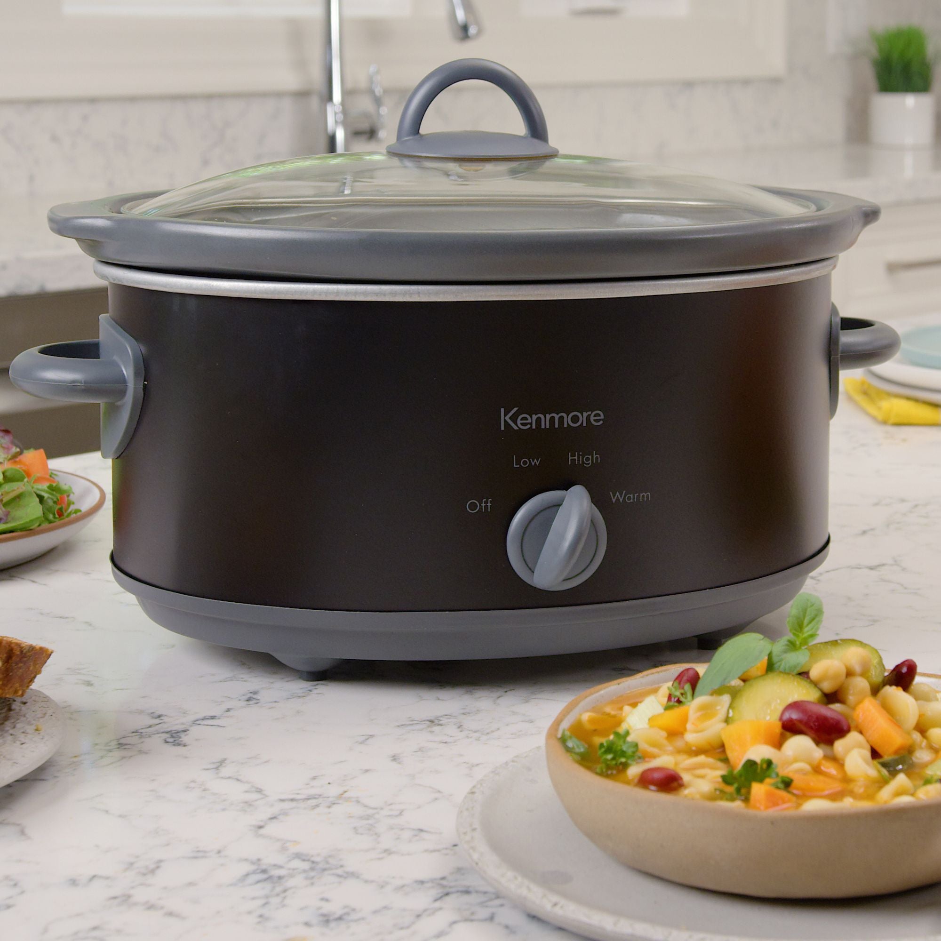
Length of the slow cooker located at (x=465, y=395) (longest side)? Use cm. Tell me briefly.

Best guess, 35.8 cm.

Find the true width of the kidney bean located at (x=814, y=721). Use cm. Tell me briefly.

Just about 1.1 cm.

Depth check: which is nearer the camera, the slow cooker located at (x=465, y=395) or the chopped parsley located at (x=754, y=777)? Tell me briefly.

The chopped parsley, by the look of it.

How long is the kidney bean located at (x=814, y=721) from one end to the other? Use cm. Tell me briefly.

It measures roughly 2.3 cm.

Can you estimate how long the chopped parsley located at (x=754, y=777) is? Use cm. Tell me briefly.

It's 2.2 cm long.

